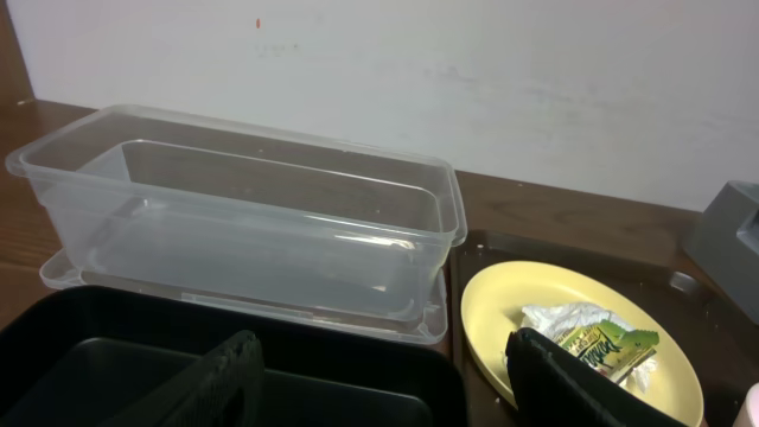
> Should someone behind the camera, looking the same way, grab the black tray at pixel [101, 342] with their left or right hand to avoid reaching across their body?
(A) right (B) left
(B)
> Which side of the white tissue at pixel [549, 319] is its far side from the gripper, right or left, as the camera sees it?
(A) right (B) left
(A)
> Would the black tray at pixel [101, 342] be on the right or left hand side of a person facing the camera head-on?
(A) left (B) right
(B)
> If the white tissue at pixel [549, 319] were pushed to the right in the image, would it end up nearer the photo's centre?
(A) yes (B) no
(B)
